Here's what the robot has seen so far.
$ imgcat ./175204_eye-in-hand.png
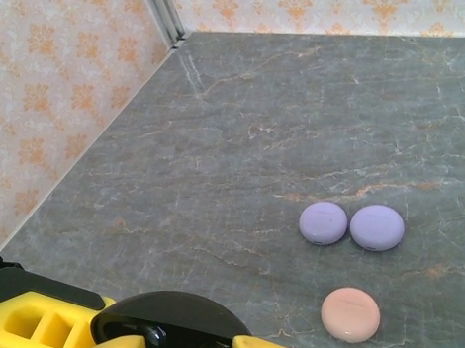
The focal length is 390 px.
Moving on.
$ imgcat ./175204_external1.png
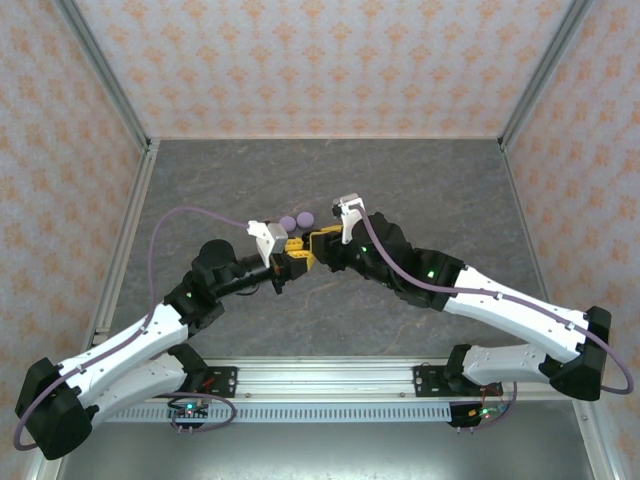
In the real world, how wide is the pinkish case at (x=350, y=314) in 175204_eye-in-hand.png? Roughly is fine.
2 inches.
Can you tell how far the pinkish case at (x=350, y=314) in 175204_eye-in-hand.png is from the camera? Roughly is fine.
13 inches.
